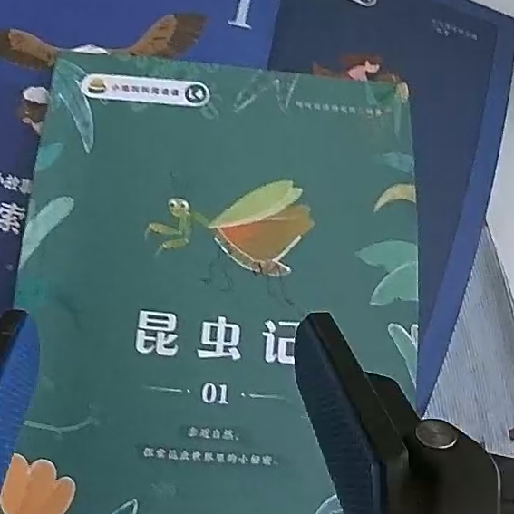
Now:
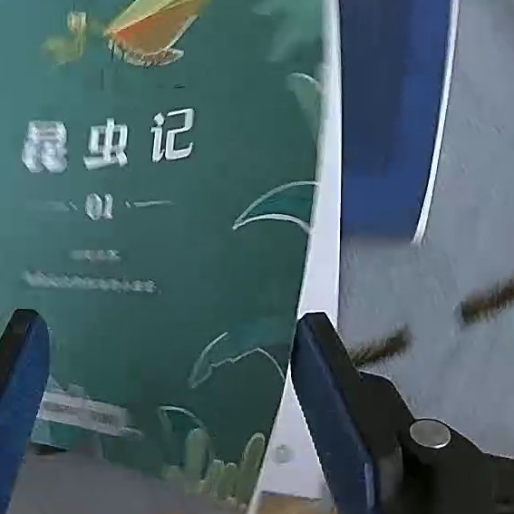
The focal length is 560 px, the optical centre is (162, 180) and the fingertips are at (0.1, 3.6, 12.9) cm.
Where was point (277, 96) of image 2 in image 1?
[381, 337]
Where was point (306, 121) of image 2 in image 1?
[405, 365]
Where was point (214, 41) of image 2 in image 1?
[319, 267]
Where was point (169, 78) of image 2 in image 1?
[278, 290]
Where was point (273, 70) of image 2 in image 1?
[375, 313]
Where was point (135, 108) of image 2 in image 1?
[246, 310]
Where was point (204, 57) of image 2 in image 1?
[310, 280]
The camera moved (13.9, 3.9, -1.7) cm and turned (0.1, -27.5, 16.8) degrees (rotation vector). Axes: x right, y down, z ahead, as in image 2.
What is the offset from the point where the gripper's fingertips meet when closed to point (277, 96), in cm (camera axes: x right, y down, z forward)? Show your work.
Match in image 1: (381, 337)
Lens distortion: noticeable, but triangulation still works here
With the camera's turn undone = (381, 337) rotated by (-0.1, 27.5, -16.8) degrees = (863, 255)
Shift in x = 863 - 277 = 586 px
Pixels from centre = 863 - 162 = 701 px
Depth = (focal length * move right - pixels from centre * move ahead) / shift = (560 * 13.9 - 701 * (-1.7)) / 586 = (7784 - (-1191.7)) / 586 = 8975.7 / 586 = 15.3 cm
Right of the camera = (x - centre x) * depth / focal length = (277 - 162) * 15.3 / 560 = 3.1 cm
Down from the camera = (y - centre y) * depth / focal length = (96 - 180) * 15.3 / 560 = -2.3 cm
From the fingertips = (right, down, depth) - fingertips = (3.1, -2.3, 15.3) - (0.1, 3.6, 12.9) = (3.0, -5.9, 2.4) cm
Would closing now pinch that exact spot? no
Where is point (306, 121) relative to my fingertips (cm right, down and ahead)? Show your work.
Match in image 1: (405, 365)
Lens distortion: noticeable, but triangulation still works here
With the camera's turn undone = (405, 365) rotated by (-0.1, 27.5, -16.8) degrees = (929, 288)
Shift in x = 929 - 306 = 623 px
Pixels from centre = 929 - 162 = 767 px
Depth = (focal length * move right - pixels from centre * move ahead) / shift = (560 * 13.9 - 767 * (-1.7)) / 623 = (7784 - (-1303.9)) / 623 = 9087.9 / 623 = 14.6 cm
Right of the camera: about 3.9 cm
Down from the camera: about -1.6 cm
From the fingertips = (right, down, depth) - fingertips = (3.9, -1.6, 14.6) - (0.1, 3.6, 12.9) = (3.8, -5.2, 1.7) cm
Would closing now pinch that exact spot? no
